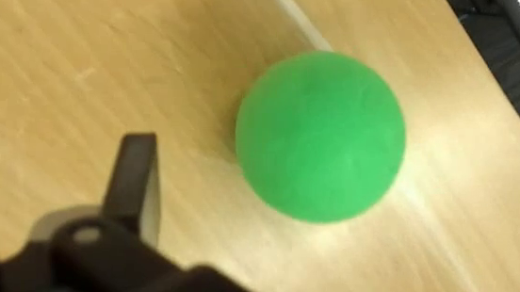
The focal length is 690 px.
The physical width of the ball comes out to 0.06 m.
